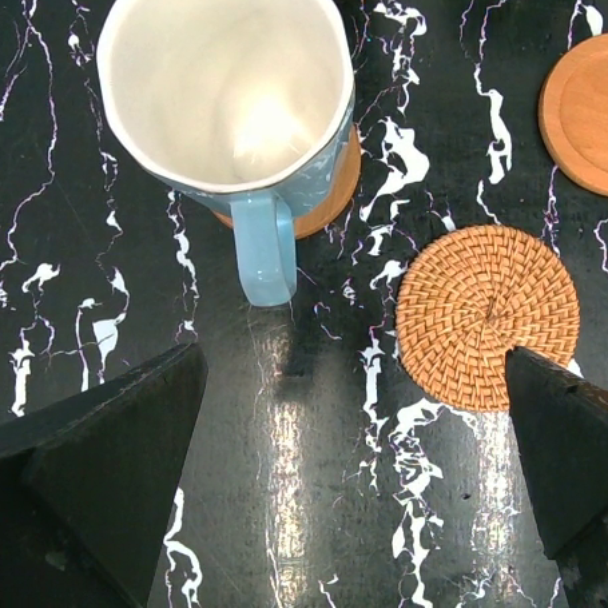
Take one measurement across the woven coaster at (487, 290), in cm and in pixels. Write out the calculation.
True span ≈ 9.9 cm
Opposite edges: (409, 372), (558, 258)
Span in pixels = √((558 - 409)² + (372 - 258)²) = 188 px
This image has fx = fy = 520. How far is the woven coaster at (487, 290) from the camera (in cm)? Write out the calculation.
Distance = focal length · true span / span in pixels = 520 · 9.9 / 188 = 27.4 cm
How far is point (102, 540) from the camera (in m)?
0.093
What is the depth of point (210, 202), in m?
0.187
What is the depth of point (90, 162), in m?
0.286
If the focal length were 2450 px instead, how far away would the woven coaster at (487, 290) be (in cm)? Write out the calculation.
Distance = focal length · true span / span in pixels = 2450 · 9.9 / 188 = 129.0 cm
